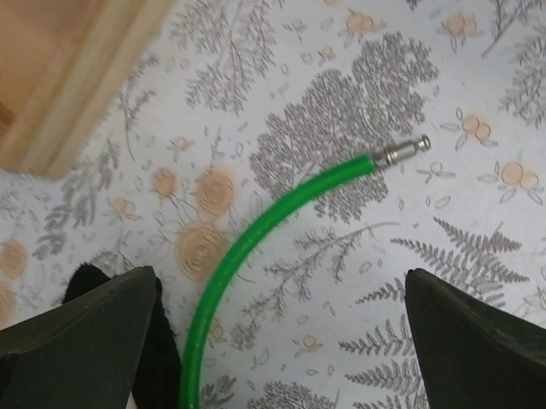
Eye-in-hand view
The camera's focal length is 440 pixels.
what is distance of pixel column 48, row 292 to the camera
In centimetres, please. About 33.0 cm.
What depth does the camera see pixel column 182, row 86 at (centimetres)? Its depth is about 30.8 cm.
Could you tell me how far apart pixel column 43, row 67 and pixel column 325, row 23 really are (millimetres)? About 216 mm, straight-line.
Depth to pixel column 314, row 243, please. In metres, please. Depth: 0.274 m.
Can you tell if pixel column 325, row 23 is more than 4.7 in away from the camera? yes
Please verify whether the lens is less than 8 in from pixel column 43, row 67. no
